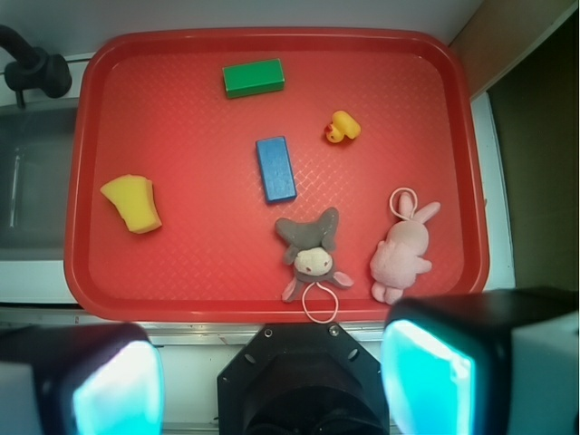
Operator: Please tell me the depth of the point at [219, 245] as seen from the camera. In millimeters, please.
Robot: 313 millimeters.
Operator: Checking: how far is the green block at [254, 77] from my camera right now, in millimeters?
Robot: 324 millimeters.
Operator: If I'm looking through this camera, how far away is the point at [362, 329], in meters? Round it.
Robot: 0.30 meters.
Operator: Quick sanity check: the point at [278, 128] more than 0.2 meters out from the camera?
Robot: Yes.
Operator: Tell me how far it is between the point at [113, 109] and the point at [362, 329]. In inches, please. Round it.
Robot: 14 inches.
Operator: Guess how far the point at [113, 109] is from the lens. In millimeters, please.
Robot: 327 millimeters.
